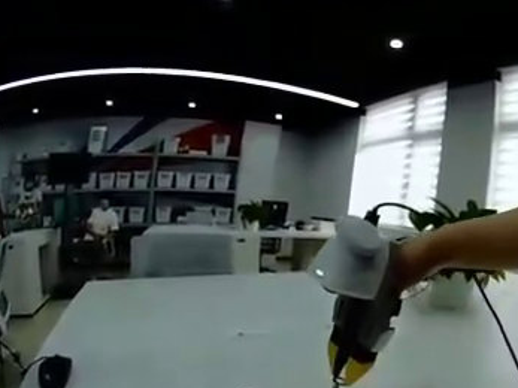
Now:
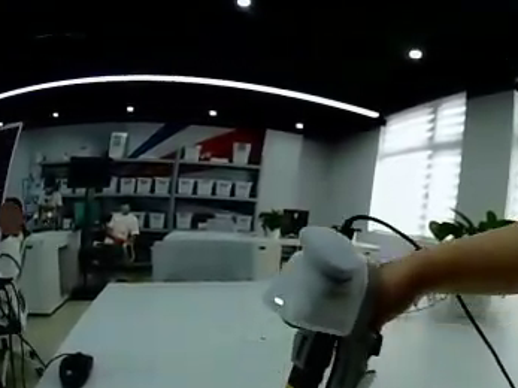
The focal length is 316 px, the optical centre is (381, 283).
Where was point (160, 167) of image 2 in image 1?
[139, 161]
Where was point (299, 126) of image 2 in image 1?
[278, 117]
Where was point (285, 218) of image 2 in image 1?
[264, 210]
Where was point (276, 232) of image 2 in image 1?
[255, 224]
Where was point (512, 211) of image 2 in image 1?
[493, 200]
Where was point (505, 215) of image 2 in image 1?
[486, 204]
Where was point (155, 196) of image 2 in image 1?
[135, 190]
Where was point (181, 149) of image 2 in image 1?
[160, 143]
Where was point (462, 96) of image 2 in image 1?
[442, 86]
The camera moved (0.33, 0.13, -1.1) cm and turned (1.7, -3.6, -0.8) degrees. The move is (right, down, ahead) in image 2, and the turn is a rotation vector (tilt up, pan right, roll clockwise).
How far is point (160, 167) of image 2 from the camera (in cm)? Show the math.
Same point in image 1: (139, 161)
Lens distortion: too large to triangulate
Depth by eye ≈ 367.0 cm
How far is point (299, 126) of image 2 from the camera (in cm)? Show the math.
Same point in image 1: (278, 117)
Lens distortion: too large to triangulate
Depth by eye ≈ 511.3 cm
